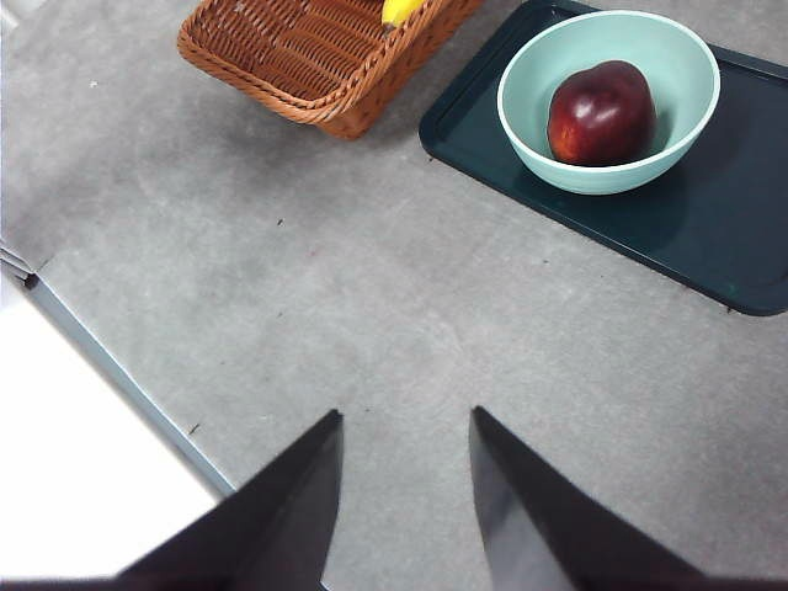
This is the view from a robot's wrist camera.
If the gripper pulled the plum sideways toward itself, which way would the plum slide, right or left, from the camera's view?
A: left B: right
A
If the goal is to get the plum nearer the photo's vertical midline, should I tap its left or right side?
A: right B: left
A
